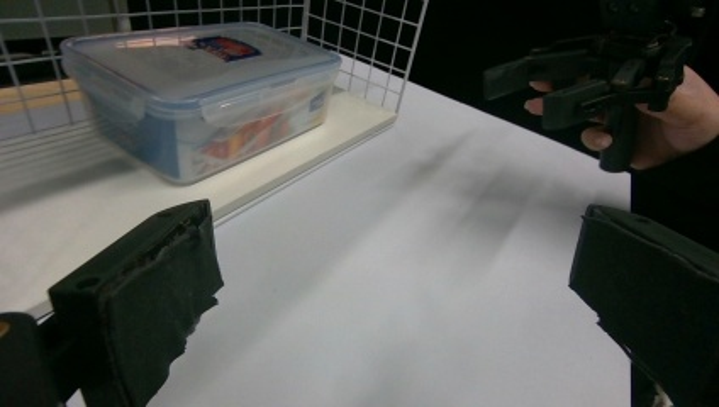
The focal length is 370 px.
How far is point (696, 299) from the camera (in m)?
0.064
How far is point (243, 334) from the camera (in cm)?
20.0
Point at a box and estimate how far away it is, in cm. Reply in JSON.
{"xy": [202, 94], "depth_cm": 23.4}
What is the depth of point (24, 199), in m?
0.225
